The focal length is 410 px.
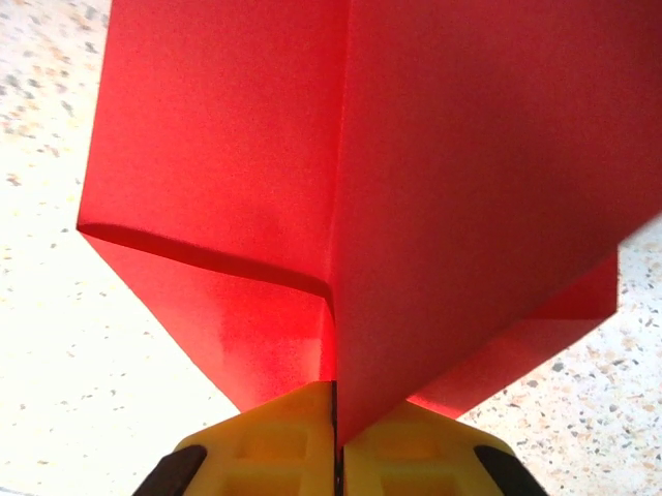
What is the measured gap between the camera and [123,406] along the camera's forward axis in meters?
0.166

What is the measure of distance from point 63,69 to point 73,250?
56 millimetres

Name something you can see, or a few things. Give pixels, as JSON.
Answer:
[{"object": "paper plane", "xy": [341, 207]}]

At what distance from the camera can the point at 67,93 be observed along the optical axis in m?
0.108

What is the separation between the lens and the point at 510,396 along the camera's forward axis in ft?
0.465

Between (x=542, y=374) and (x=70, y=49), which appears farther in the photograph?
(x=542, y=374)

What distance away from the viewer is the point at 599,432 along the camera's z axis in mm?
145

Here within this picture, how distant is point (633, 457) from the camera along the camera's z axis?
149mm

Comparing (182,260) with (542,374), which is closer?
(182,260)

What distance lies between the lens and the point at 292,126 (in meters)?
0.094

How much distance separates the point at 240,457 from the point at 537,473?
0.482 ft

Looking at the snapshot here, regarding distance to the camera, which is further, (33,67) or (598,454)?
(598,454)

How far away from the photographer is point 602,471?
6.08 inches

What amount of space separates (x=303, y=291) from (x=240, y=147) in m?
0.039

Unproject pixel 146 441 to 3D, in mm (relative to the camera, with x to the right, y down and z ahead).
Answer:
(-81, 82, 174)

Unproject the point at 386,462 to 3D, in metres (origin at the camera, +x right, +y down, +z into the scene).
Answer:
(0.008, 0.031, 0.059)

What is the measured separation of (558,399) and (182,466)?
5.16 inches

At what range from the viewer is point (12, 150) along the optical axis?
0.385 feet
